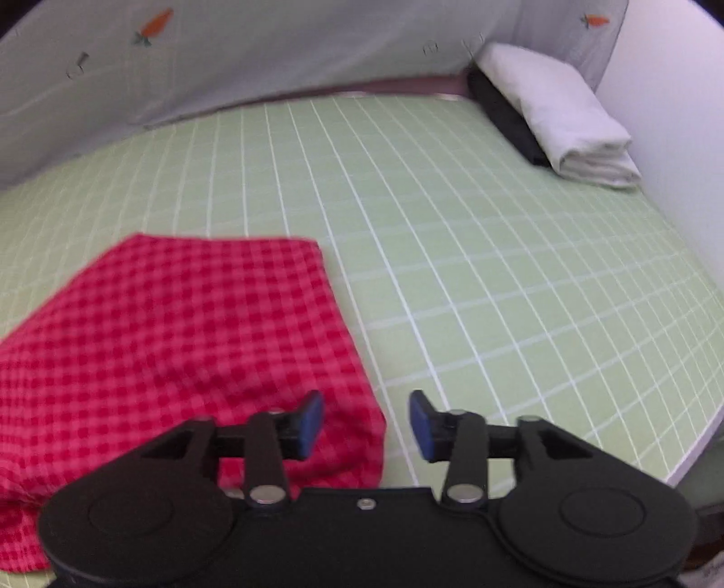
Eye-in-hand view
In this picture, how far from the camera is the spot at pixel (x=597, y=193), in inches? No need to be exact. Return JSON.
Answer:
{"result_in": 17}
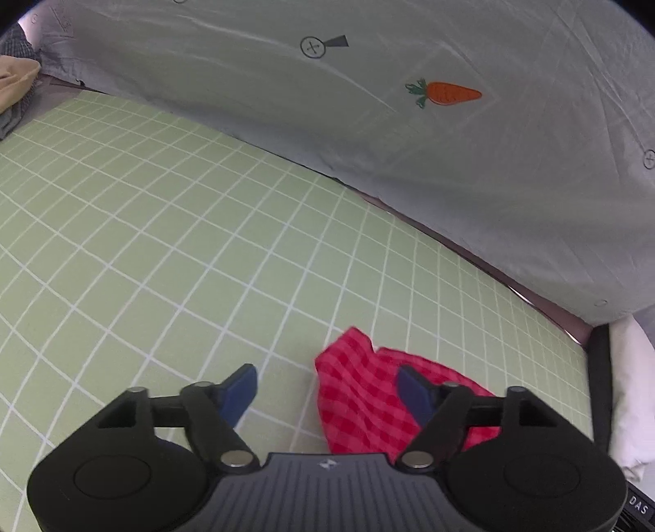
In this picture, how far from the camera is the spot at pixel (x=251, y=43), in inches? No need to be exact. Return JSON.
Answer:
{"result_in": 9}
